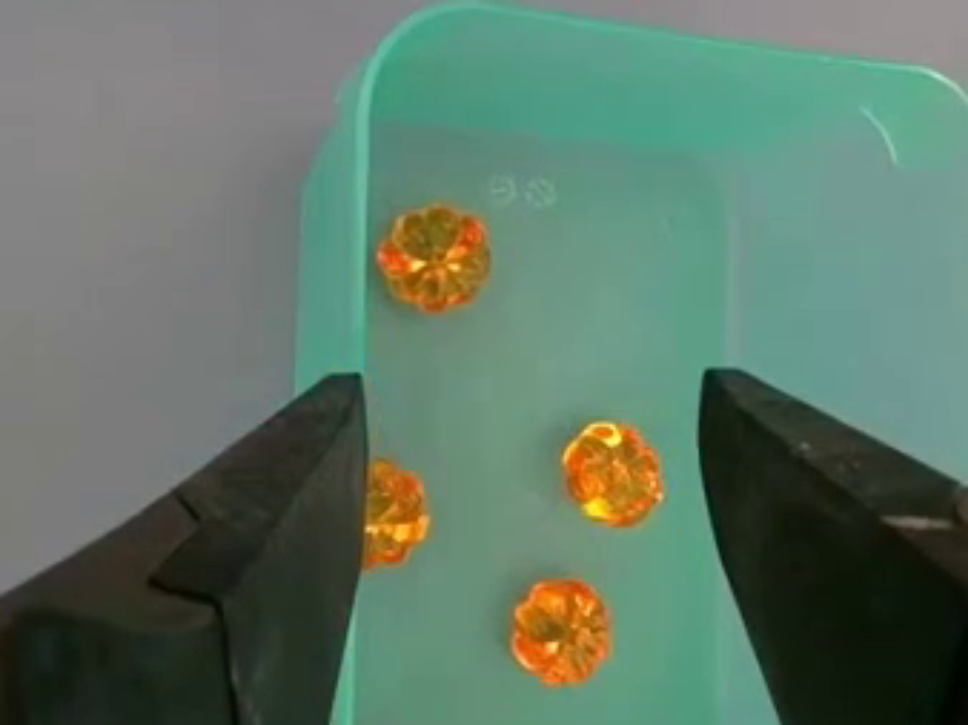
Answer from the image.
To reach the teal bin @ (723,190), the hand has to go right.
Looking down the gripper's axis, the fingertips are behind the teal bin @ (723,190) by 125 millimeters.
